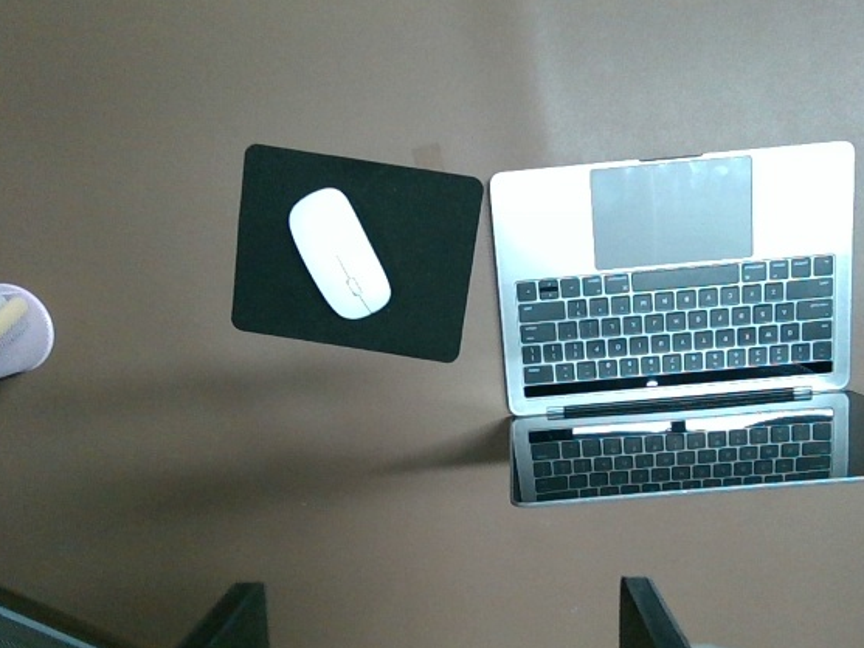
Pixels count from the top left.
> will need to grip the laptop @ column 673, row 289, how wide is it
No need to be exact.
12 in
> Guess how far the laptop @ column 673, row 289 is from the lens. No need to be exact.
20 in
